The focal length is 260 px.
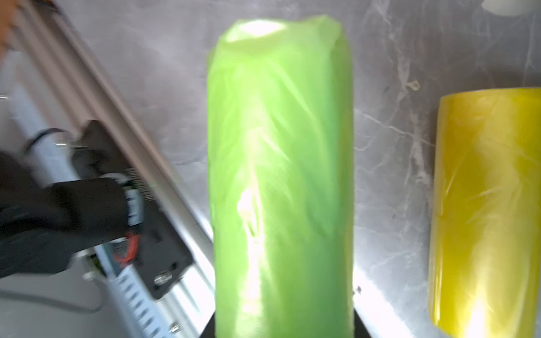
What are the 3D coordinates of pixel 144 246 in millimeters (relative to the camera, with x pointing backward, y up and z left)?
(-271, -73, 126)

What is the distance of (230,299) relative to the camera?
0.064m

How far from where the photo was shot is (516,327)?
4.57 inches

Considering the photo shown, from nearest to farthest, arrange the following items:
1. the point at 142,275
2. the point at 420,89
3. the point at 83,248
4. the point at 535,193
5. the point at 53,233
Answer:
the point at 535,193 < the point at 420,89 < the point at 53,233 < the point at 83,248 < the point at 142,275

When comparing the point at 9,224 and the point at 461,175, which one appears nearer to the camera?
the point at 461,175

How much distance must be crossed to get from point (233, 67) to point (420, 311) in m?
0.195

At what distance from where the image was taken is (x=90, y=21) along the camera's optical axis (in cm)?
29.6

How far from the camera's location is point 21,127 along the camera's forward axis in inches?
13.93

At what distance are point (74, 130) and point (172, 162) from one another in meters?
0.142

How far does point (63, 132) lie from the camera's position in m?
0.315

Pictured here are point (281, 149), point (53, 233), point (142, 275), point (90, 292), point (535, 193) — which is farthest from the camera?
point (90, 292)

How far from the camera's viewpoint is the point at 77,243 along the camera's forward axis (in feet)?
0.740

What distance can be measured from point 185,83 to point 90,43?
0.141 metres

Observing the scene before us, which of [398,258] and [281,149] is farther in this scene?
[398,258]

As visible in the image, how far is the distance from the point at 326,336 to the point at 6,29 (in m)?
0.501

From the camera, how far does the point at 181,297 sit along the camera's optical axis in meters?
0.260

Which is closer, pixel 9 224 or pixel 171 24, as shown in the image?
pixel 9 224

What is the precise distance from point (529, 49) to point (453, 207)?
9.9 centimetres

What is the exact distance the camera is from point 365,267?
187mm

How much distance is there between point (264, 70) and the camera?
5.7 cm

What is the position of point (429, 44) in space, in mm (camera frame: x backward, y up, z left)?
(-161, 75, -103)

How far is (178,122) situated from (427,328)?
0.254 m

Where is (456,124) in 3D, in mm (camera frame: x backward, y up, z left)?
(-127, 21, -95)
